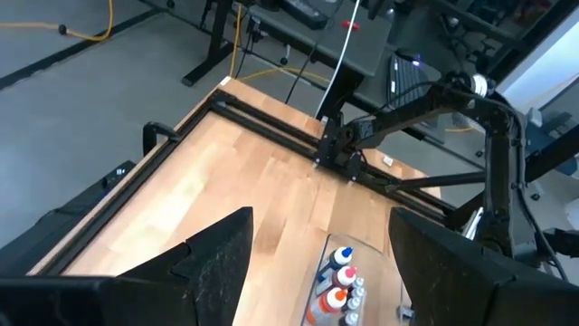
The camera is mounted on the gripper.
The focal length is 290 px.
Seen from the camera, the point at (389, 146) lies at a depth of 2.38 m.
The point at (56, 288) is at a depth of 0.04 m.
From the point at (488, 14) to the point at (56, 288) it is 4.17 m.
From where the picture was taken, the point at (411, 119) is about 0.56 m away.
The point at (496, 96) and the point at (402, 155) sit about 1.99 m from each other.
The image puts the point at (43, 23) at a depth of 1.98 m.
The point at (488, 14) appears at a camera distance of 3.17 m.
